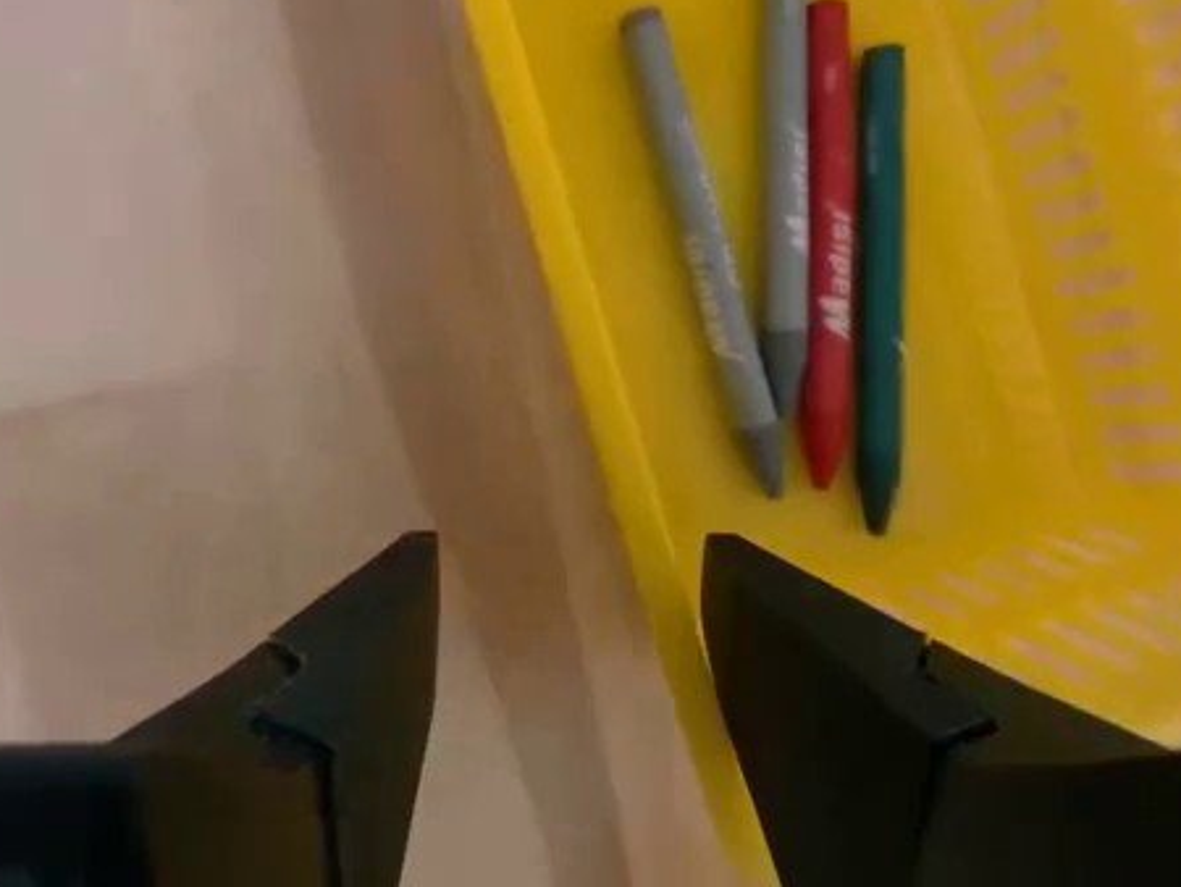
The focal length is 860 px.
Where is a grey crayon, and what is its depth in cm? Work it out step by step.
Location: (683, 177)
Edge pixels: (640, 12), (775, 495)
Apparent span = sqrt((775 - 640)^2 + (495 - 12)^2) = 502 px
Physical span ≈ 8.6 cm
Distance = focal length * physical span / apparent span = 860 * 8.6 / 502 = 14.7 cm
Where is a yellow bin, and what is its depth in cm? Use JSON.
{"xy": [1116, 549], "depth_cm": 14.4}
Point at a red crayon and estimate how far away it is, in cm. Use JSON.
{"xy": [825, 415], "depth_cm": 14.7}
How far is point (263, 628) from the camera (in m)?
0.142
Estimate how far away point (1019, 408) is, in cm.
15.9
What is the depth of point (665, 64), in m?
0.146
